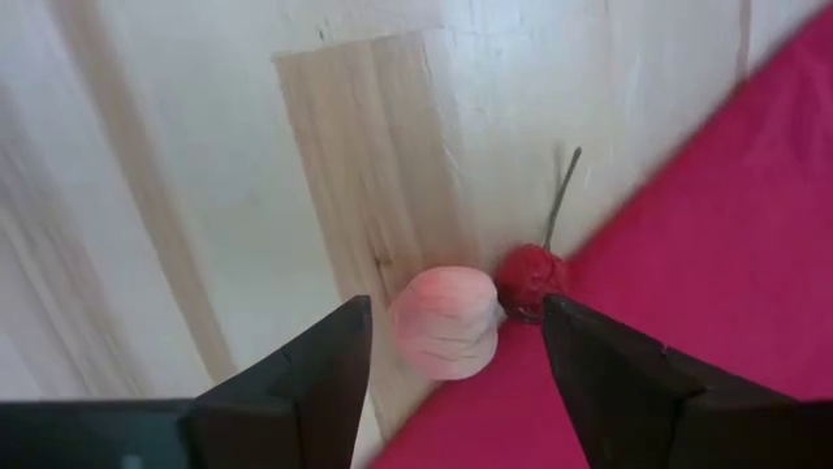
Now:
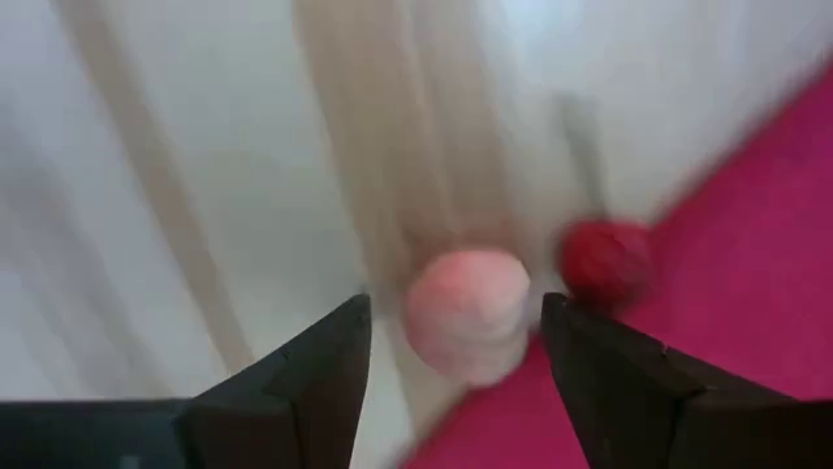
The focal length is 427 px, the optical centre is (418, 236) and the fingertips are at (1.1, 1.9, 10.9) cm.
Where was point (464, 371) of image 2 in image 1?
[439, 368]
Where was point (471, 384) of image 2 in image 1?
[445, 379]
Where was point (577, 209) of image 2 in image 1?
[514, 237]
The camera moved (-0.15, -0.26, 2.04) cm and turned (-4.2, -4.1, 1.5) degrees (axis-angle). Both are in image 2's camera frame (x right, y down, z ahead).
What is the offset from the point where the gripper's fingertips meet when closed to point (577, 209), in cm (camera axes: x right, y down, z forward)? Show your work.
Same point in image 1: (514, 237)
Lens distortion: small
Without the rotation = (514, 237) rotated by (4.2, 4.1, -1.5) degrees = (547, 202)
Disparity in x = 547 − 577 = -30 px
Pixels from centre = 547 − 418 = 129 px
Depth = (focal length × move right − pixels from centre × move ahead) ÷ disparity = (427 × (-0.15) − 129 × 2.04) ÷ (-30) = (-64.05 − 263.16) ÷ (-30) = -327.21 ÷ (-30) = 10.9 cm
Right of the camera = (x − centre x) × depth ÷ focal length = (577 − 418) × 10.9 ÷ 427 = 4.1 cm
Down from the camera = (y − centre y) × depth ÷ focal length = (209 − 236) × 10.9 ÷ 427 = -0.7 cm
From the fingertips = (right, down, depth) − fingertips = (4.1, -0.7, 10.9) − (1.1, 1.9, 10.9) = (3.0, -2.6, 0.0) cm
Would closing now pinch that exact spot? no
